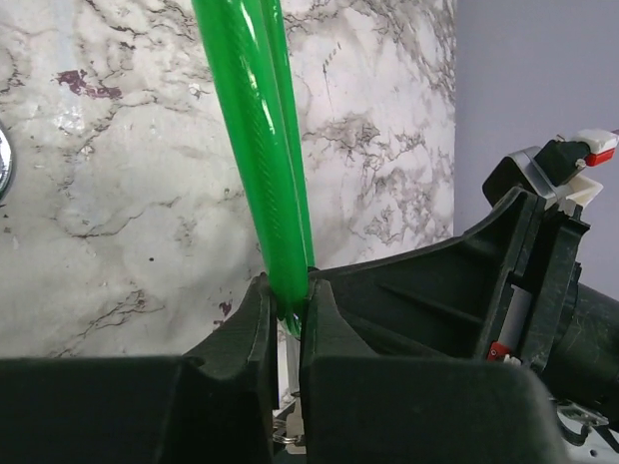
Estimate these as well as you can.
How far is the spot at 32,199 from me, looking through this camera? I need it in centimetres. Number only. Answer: 14.5
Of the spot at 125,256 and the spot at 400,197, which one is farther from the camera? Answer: spot at 400,197
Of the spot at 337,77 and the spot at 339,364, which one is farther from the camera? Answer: spot at 337,77
